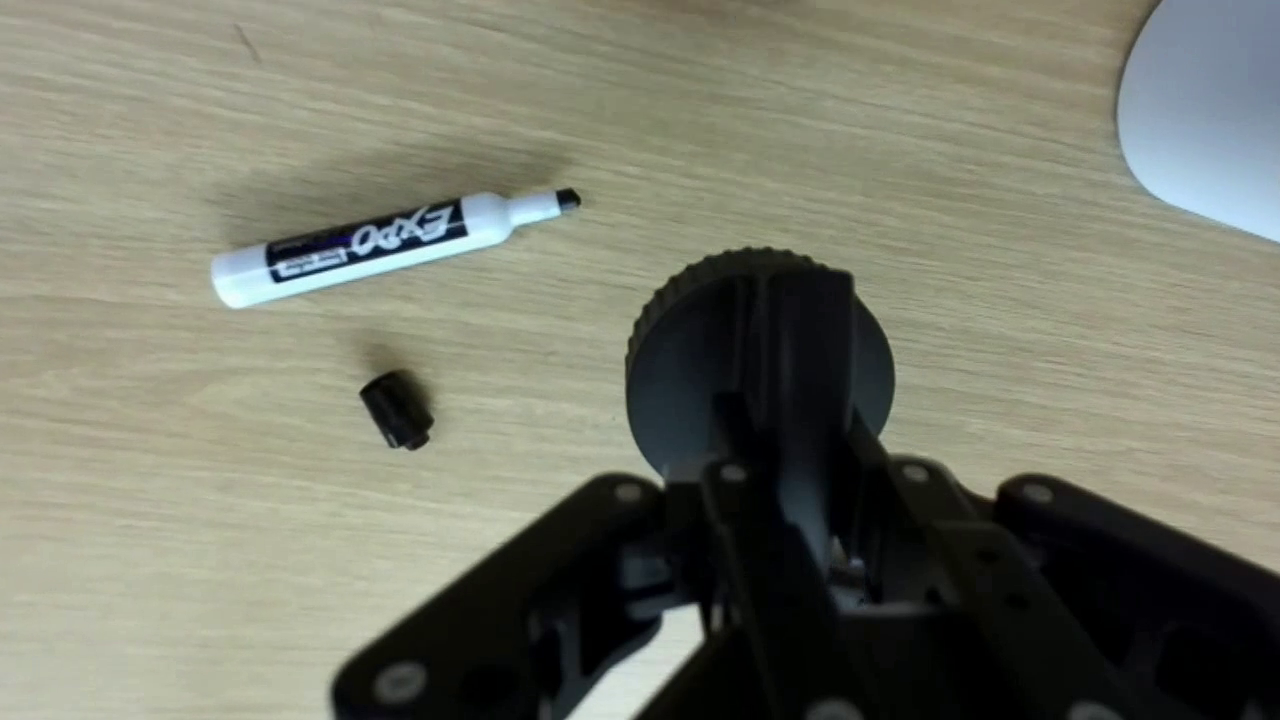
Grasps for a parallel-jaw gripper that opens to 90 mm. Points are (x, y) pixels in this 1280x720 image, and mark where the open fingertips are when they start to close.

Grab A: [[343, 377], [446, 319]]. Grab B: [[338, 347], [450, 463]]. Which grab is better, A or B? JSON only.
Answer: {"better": "B", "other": "slips"}

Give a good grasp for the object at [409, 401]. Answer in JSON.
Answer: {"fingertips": [[359, 425], [447, 384]]}

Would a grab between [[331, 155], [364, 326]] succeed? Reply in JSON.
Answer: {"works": true}

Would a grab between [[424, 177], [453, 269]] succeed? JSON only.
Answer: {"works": true}

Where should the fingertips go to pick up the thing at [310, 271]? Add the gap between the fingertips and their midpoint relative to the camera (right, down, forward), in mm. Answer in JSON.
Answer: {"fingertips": [[381, 176], [423, 286]], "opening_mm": 39, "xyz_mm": [-81, -43, 247]}

